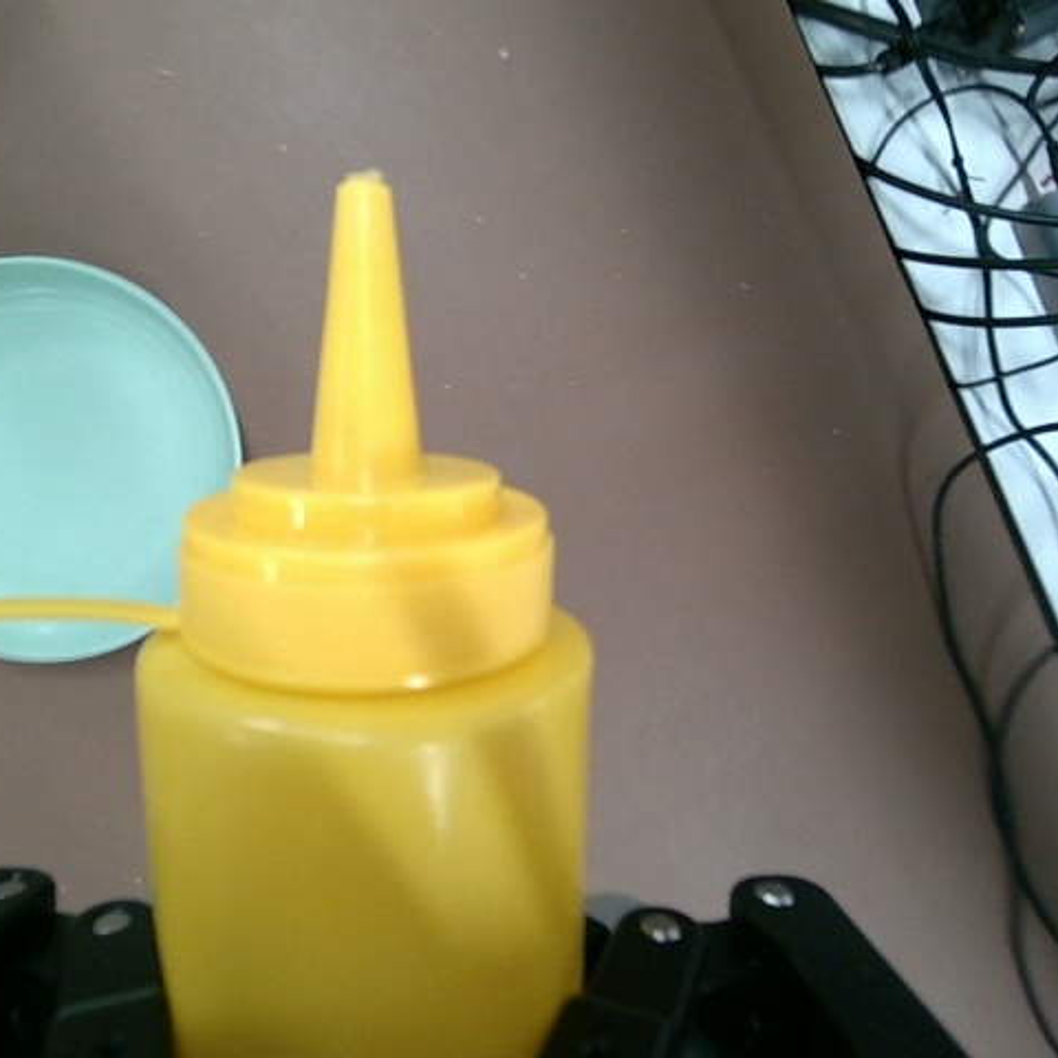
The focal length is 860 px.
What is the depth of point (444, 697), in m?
0.073
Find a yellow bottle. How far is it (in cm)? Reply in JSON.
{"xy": [366, 693], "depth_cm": 7.1}
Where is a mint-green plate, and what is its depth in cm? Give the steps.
Location: (29, 419)
Endpoints: (31, 258), (31, 594)
Size in pixels = 594 - 258 = 336 px
Actual size ≈ 17.0 cm
Distance = focal length × actual size / size in pixels = 860 × 17.0 / 336 = 43.5 cm
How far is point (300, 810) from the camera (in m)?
0.073
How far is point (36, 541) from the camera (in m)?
0.444
